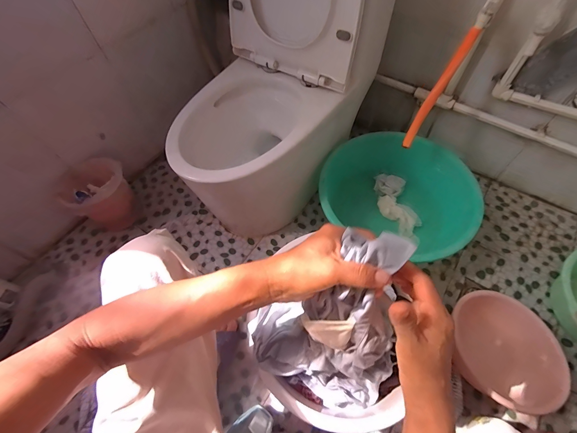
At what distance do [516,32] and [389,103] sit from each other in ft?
1.230

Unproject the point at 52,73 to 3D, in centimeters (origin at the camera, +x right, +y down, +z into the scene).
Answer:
(-53.7, -32.5, 64.0)

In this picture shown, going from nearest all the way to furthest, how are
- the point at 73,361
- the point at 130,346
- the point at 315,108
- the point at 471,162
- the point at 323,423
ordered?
the point at 73,361 → the point at 130,346 → the point at 323,423 → the point at 315,108 → the point at 471,162

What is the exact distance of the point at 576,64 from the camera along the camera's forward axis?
644mm

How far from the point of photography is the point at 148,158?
1079mm

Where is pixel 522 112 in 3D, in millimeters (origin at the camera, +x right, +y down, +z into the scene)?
(667, -296, 801)

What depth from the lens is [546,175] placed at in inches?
34.74

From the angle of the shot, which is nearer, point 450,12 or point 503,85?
point 503,85

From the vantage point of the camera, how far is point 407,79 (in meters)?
0.978

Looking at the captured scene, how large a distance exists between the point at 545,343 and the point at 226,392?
2.619ft

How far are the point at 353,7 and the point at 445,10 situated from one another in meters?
0.425

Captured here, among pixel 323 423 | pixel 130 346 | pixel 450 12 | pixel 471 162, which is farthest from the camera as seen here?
pixel 471 162

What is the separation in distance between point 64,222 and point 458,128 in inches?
51.93

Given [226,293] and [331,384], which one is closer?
[226,293]

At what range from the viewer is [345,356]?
416 mm

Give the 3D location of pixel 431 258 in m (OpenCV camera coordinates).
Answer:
(0.358, 0.105, 0.706)

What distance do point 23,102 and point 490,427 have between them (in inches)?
48.43

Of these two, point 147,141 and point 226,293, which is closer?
point 226,293

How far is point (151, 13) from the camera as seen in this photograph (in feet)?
2.883

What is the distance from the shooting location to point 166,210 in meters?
0.989

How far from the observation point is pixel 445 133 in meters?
0.984

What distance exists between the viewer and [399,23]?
868 millimetres

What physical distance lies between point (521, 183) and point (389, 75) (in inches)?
22.65
